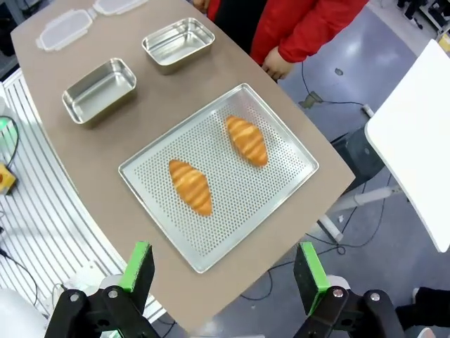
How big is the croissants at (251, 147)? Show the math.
Real span ≈ 12.7 cm
Edges: (237, 117), (260, 165)
Span in pixels = √((260 - 237)² + (165 - 117)²) = 53 px
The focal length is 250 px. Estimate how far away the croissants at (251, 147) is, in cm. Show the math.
Distance from the camera = focal length × real span / span in pixels = 250 × 12.7 / 53 = 59.9 cm
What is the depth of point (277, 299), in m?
1.368
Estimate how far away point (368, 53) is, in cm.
206.0
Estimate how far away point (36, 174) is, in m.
0.649
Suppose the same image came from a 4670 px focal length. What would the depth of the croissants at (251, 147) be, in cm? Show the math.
Distance from the camera = focal length × real span / span in pixels = 4670 × 12.7 / 53 = 1119.0 cm
